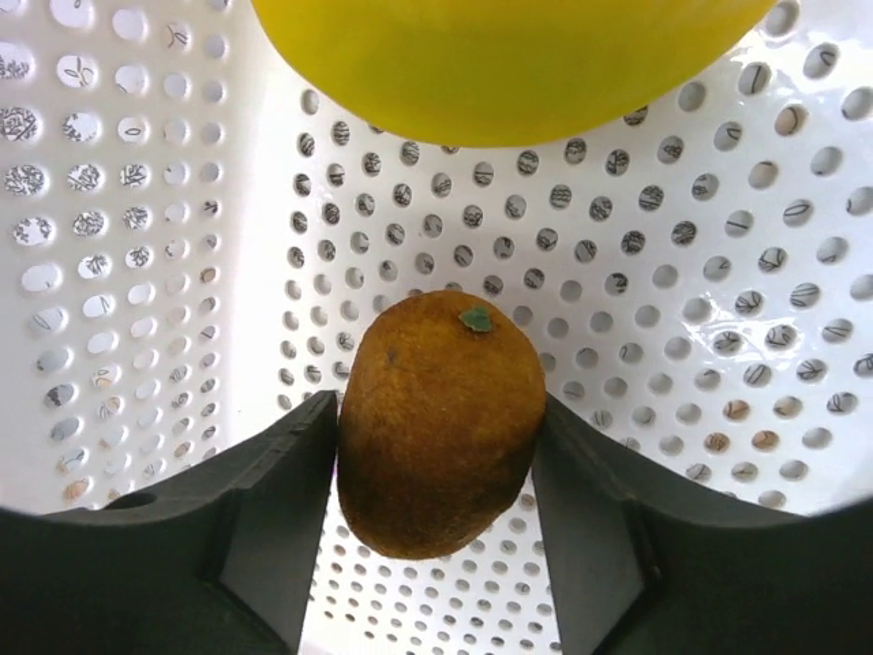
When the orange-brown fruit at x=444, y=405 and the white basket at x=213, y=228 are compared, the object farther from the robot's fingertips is the white basket.
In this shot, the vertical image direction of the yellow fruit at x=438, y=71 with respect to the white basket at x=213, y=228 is up.
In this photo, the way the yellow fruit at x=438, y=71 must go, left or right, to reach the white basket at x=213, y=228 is left.
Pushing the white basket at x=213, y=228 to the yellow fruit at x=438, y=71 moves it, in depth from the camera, closer
